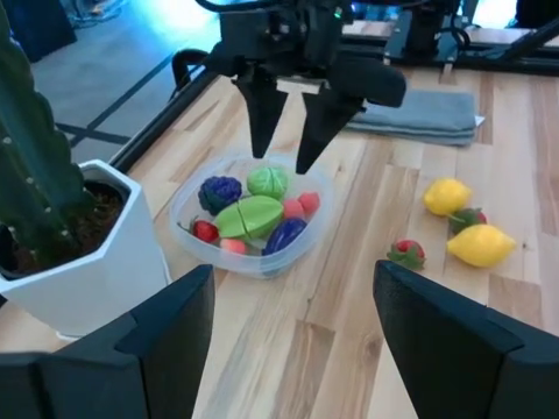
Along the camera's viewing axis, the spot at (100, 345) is 0.059 meters out.
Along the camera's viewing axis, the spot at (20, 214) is 0.259 meters out.
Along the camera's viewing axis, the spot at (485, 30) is 0.773 meters out.
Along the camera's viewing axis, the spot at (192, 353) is 0.081 meters out.
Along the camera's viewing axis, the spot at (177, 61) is 0.742 meters out.
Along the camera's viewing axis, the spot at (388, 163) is 0.533 meters out.
